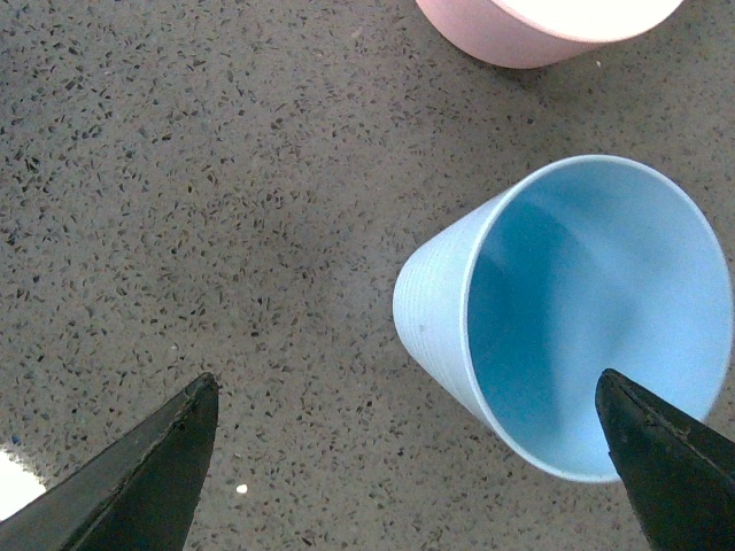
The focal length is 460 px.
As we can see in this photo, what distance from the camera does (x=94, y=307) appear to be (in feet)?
0.49

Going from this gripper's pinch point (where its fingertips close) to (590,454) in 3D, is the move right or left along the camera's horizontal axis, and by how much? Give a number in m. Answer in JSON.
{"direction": "right", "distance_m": 0.048}

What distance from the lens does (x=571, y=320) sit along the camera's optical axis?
6.15 inches

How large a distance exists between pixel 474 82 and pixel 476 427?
5.68 inches

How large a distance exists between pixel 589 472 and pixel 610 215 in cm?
7.0

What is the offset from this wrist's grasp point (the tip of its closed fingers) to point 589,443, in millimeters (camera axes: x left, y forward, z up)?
(-50, 17, -20)

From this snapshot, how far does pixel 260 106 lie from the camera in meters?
0.17

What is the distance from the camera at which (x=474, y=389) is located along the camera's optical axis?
0.314ft

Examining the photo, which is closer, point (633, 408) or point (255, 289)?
point (633, 408)

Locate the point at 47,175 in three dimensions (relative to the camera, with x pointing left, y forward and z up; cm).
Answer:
(10.4, 14.7, 3.4)

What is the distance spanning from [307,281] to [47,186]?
0.09 metres

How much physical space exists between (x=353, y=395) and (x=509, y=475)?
0.08 metres

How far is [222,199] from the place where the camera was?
0.16 meters

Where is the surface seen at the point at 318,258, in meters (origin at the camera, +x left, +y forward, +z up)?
(0.018, 0.171, 0.008)

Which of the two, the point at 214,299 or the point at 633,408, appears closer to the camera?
the point at 633,408

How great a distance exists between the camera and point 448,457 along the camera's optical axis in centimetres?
18.3

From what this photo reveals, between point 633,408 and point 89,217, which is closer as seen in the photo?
point 633,408

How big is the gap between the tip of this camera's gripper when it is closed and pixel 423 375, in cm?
8.3

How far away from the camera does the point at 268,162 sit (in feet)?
0.55

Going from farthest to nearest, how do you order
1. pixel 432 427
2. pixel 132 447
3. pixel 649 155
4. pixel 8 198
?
1. pixel 649 155
2. pixel 432 427
3. pixel 8 198
4. pixel 132 447

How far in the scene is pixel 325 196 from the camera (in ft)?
0.57

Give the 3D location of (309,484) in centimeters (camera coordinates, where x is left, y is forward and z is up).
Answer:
(2.1, 16.8, -7.5)

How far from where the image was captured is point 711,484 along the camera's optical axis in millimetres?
71

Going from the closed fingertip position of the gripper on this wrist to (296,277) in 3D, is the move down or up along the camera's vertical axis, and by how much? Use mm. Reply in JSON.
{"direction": "up", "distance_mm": 24}

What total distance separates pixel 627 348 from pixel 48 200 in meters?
0.19

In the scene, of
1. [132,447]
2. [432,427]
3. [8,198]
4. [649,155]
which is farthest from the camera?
[649,155]

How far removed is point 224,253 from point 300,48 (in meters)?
0.08
